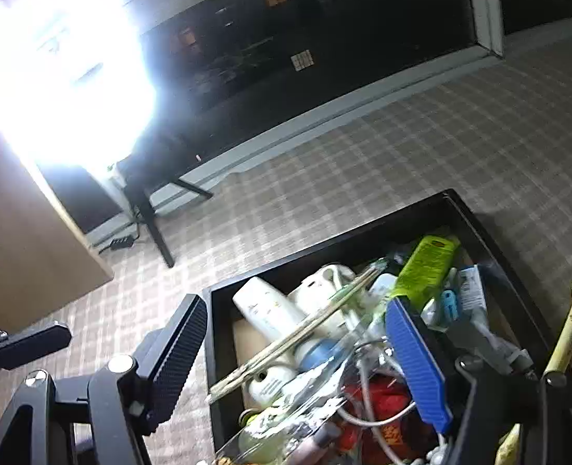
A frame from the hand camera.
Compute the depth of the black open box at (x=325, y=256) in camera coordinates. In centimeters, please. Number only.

37.0

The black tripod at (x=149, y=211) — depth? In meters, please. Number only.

0.517

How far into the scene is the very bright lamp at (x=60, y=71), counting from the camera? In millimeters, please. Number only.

344

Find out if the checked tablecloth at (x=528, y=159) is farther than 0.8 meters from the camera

Nope

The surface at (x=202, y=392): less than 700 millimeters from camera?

Yep

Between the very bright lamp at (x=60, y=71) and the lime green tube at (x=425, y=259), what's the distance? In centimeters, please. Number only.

55.2

